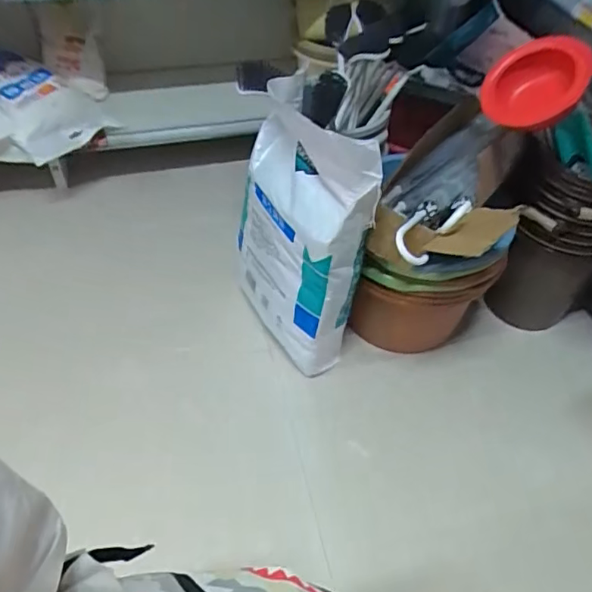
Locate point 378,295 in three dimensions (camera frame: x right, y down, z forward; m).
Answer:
(0.171, -0.001, 1.118)

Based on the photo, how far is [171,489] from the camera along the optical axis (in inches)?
52.21

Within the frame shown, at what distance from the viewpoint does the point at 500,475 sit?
117.4 cm

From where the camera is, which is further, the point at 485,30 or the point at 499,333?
the point at 499,333

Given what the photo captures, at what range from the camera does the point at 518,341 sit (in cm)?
124.5

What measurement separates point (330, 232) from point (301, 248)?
6.4cm

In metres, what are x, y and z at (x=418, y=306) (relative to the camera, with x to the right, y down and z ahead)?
(0.261, 0.023, 1.144)

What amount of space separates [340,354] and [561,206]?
0.57 metres

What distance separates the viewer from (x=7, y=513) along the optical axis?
294 millimetres

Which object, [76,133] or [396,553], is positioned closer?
[396,553]

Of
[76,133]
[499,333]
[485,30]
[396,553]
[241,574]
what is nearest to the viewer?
[241,574]

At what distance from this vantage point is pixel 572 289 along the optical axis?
50.93 inches

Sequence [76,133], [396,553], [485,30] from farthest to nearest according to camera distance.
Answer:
[76,133] > [396,553] > [485,30]

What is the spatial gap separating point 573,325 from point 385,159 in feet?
2.08

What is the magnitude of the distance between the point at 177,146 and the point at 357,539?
123.9cm

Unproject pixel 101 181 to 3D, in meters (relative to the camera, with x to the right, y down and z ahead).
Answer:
(-0.634, -0.373, 1.741)

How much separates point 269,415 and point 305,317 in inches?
11.72

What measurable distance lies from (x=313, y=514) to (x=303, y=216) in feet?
2.25

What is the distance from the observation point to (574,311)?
1.36 meters

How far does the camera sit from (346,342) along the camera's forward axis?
50.94 inches

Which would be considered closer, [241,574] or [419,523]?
[241,574]

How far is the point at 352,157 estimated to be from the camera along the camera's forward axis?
0.83 metres

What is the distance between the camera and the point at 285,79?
3.512 ft
